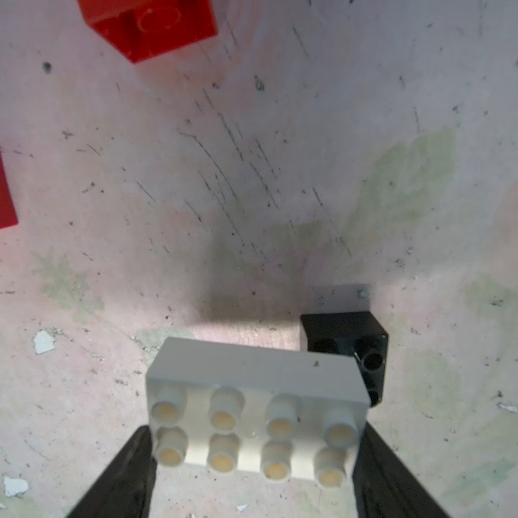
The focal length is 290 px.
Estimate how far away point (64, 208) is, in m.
0.119
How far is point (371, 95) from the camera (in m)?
0.106
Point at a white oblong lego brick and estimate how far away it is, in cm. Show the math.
Position in the image: (171, 448)
Opposite edges: (167, 466), (174, 428)
Apparent size = sqrt((174 - 167)**2 + (466 - 428)**2) = 39 px
Actual size ~ 1.0 cm
Distance from the camera = focal length * actual size / apparent size = 290 * 1.0 / 39 = 7.4 cm
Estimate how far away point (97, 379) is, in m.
0.143
